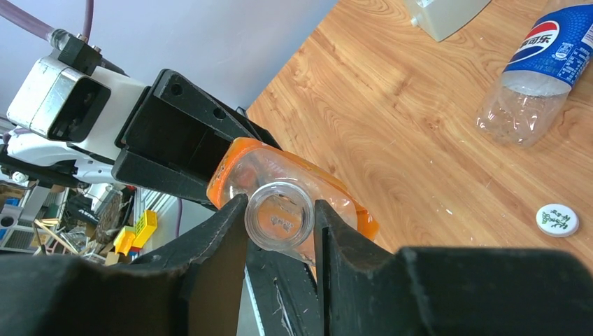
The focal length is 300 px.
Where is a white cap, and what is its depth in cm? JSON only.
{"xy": [556, 220], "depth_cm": 27.6}
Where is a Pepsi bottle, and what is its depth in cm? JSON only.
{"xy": [545, 48], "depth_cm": 29.7}
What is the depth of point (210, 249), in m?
0.082
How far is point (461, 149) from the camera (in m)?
0.370
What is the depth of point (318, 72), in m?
0.625
